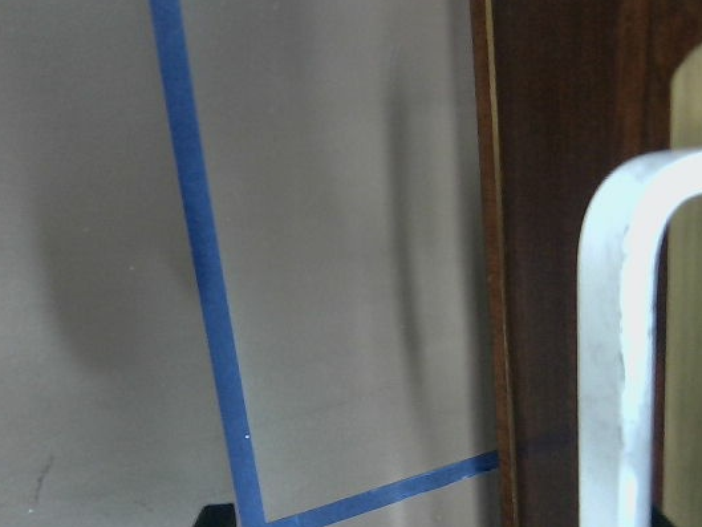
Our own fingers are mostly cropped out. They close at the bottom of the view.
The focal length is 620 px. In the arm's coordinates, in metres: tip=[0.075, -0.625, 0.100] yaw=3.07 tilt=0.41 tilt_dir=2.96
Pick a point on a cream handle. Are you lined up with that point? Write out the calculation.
Cream handle: pixel (623, 369)
Where the gripper would land: (303, 396)
Gap right in the image ~ 0.025 m
Gap up in the image ~ 0.046 m
Image right, in the arm's axes = (cos(yaw), sin(yaw)) = (cos(3.07), sin(3.07)) = (-0.997, 0.072)
Image up, in the arm's axes = (-sin(yaw), cos(yaw)) = (-0.072, -0.997)
Move = gap right * image right + gap up * image up = 0.025 * (-0.997, 0.072) + 0.046 * (-0.072, -0.997) = (-0.028, -0.044) m
Goal = tip + move = (0.075, -0.625) + (-0.028, -0.044) = (0.047, -0.669) m
Distance to move = sqrt((-0.028)**2 + (-0.044)**2) = 0.052 m
Lined up (within 0.02 m)? 0.052 >= 0.02, so no
